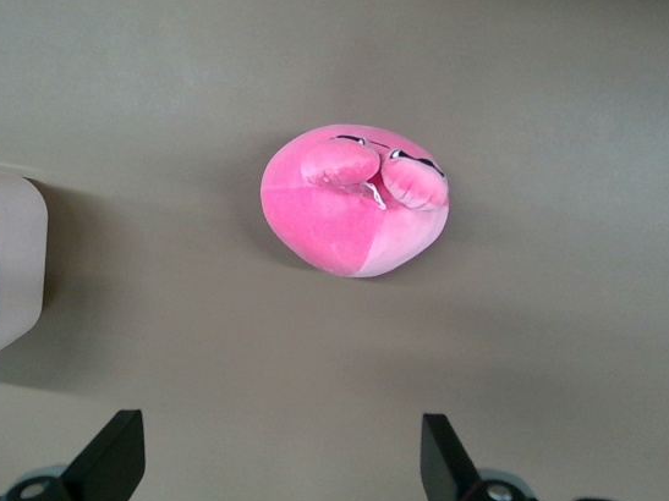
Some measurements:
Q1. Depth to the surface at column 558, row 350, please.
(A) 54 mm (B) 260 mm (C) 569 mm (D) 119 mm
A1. C

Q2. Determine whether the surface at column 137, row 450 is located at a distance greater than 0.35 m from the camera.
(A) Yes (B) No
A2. B

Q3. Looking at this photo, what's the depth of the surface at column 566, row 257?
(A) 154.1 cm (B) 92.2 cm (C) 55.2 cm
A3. C

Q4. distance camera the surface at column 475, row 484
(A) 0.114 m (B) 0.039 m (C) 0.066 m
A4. A

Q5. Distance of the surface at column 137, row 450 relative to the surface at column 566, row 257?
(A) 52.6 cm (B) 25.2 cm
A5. A

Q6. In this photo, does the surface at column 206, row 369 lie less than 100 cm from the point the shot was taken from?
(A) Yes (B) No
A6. A

